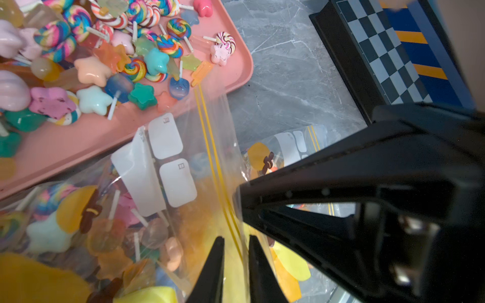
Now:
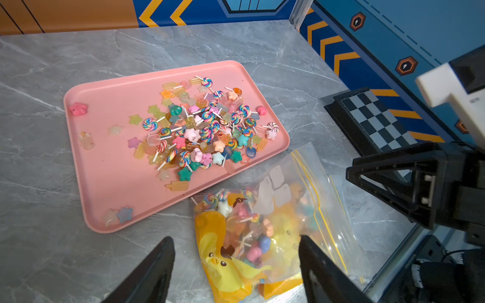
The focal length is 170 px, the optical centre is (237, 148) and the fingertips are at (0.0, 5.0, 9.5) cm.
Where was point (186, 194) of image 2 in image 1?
[7, 187]
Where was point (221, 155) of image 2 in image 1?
[102, 94]
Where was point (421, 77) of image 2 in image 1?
out of view
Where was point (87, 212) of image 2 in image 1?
out of view
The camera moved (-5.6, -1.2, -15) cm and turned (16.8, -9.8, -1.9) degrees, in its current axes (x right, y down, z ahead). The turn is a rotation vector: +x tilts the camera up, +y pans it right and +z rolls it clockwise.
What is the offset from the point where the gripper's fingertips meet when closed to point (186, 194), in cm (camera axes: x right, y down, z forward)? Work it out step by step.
In image 1: (7, 187)
Lens distortion: small
Without the rotation = (7, 187) rotated by (-16.8, 9.8, 1.9) degrees = (56, 224)
Parallax in x = 56 - 186 = -130 px
Pixels from centre = 56 - 237 = -181 px
Depth = (focal length * move right - pixels from centre * move ahead) / parallax = (170 * (-5.6) - (-181) * (-15)) / (-130) = (-952 - 2715) / (-130) = -3667 / (-130) = 28.2 cm
Right of the camera ~ -8.5 cm
Down from the camera ~ 7.0 cm
From the fingertips = (right, down, depth) - fingertips = (-8.5, 7.0, 28.2) - (0.0, 5.0, 9.5) = (-8.5, 2.0, 18.7) cm
Would the fingertips close on that exact spot? no
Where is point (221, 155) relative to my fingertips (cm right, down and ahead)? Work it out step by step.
In image 1: (102, 94)
Lens distortion: small
Without the rotation = (102, 94) rotated by (-16.8, 9.8, 1.9) degrees = (150, 145)
Parallax in x = 150 - 221 = -71 px
Pixels from centre = 150 - 237 = -87 px
Depth = (focal length * move right - pixels from centre * move ahead) / parallax = (170 * (-5.6) - (-87) * (-15)) / (-71) = (-952 - 1305) / (-71) = -2257 / (-71) = 31.8 cm
Right of the camera = (x - centre x) * depth / focal length = (221 - 237) * 31.8 / 170 = -3.0 cm
Down from the camera = (y - centre y) * depth / focal length = (155 - 148) * 31.8 / 170 = 1.3 cm
From the fingertips = (right, down, depth) - fingertips = (-3.0, 1.3, 31.8) - (0.0, 5.0, 9.5) = (-3.0, -3.7, 22.3) cm
Would the fingertips close on that exact spot? no
